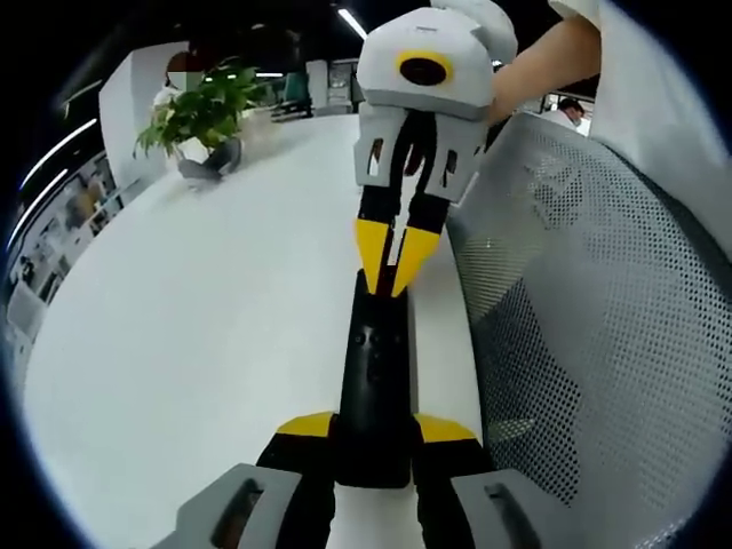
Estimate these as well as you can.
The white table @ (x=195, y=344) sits 0.152 m from the camera.
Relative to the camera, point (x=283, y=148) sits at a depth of 0.566 m.
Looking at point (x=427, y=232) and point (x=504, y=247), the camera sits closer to point (x=427, y=232).
